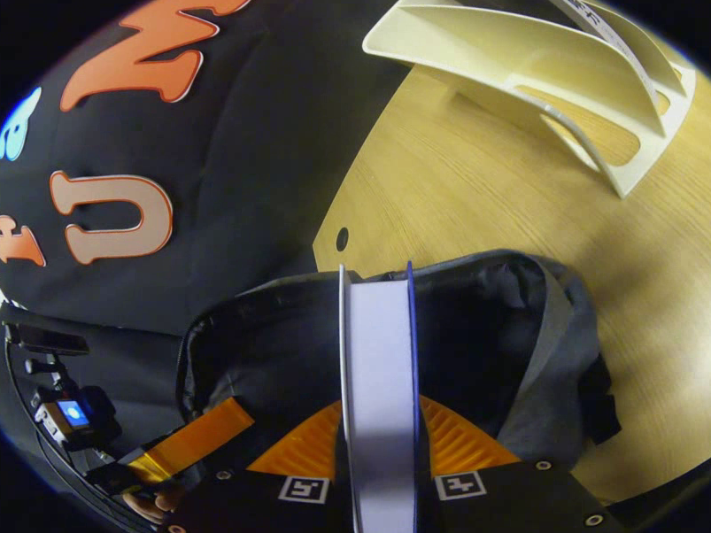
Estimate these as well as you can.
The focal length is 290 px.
Which one is less deep in the scene, the spot at (483,117) or the spot at (411,398)? Format: JSON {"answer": "spot at (411,398)"}
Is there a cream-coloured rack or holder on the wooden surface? Yes, a cream-coloured holder stands on the wooden surface.
From where this photo was taken, how far away is the grey fabric schoolbag near (502,333) (centimetres)? Format: JSON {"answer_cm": 24}
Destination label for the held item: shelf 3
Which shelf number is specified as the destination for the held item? The specified destination is shelf 3.
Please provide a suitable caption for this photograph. A gripper holds a book-like object above a dark bag on a wooden table.
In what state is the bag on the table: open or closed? Open
depth of the spot at (513,226)
(Unit: centimetres) Format: JSON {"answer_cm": 26}
